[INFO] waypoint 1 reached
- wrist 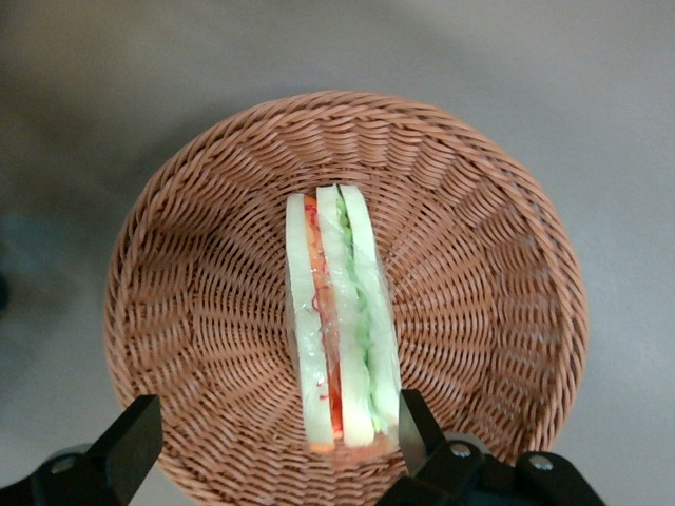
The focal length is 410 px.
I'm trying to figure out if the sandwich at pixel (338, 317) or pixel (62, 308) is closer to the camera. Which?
sandwich at pixel (338, 317)
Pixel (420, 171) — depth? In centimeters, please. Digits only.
25.9
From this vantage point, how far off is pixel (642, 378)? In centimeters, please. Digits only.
29.8
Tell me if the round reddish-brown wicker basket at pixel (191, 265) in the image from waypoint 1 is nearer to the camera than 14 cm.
No.
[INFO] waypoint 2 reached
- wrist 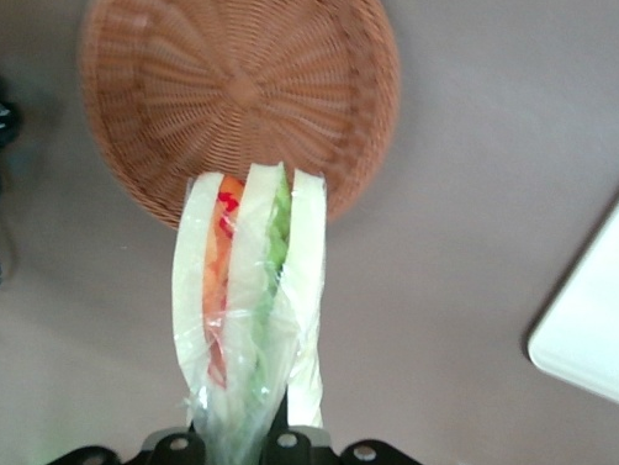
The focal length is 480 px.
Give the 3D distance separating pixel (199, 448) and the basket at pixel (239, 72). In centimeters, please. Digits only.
41.2
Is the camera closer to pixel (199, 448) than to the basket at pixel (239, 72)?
Yes.
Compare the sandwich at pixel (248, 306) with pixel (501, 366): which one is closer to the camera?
sandwich at pixel (248, 306)
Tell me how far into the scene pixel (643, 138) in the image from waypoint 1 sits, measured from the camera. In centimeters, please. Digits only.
27.3
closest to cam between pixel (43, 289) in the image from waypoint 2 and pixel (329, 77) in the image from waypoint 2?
pixel (329, 77) in the image from waypoint 2
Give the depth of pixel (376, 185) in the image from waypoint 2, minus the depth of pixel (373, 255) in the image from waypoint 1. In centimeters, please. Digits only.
27.6
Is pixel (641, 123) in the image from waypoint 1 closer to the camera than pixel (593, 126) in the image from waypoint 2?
Yes.
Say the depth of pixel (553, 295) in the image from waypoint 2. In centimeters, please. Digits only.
52.1
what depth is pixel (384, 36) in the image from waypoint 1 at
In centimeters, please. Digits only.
26.9
